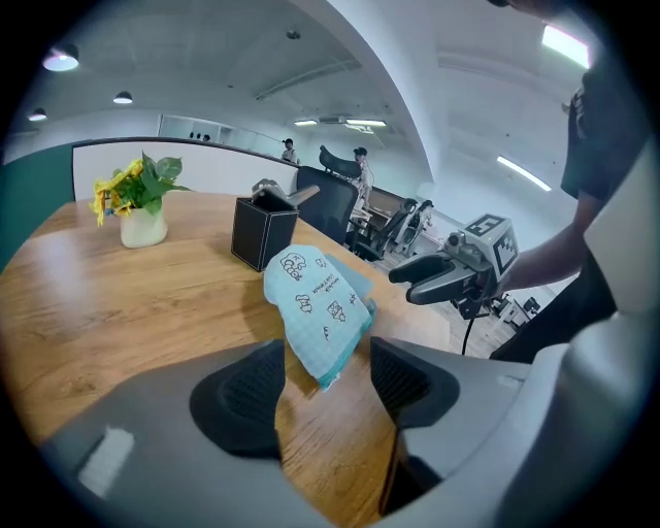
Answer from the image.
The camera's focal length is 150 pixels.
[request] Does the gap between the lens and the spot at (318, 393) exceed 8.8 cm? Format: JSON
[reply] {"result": true}
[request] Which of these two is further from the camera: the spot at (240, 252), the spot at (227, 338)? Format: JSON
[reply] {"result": "spot at (240, 252)"}
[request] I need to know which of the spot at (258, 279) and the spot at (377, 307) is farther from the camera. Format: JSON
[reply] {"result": "spot at (377, 307)"}
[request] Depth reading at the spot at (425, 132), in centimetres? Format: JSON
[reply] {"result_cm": 176.1}
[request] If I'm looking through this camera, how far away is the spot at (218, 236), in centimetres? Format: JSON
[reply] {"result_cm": 32.5}
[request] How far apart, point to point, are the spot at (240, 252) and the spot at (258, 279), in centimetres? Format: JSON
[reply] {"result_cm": 7.1}
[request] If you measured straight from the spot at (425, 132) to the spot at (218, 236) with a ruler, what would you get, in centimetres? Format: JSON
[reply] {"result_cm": 298.5}
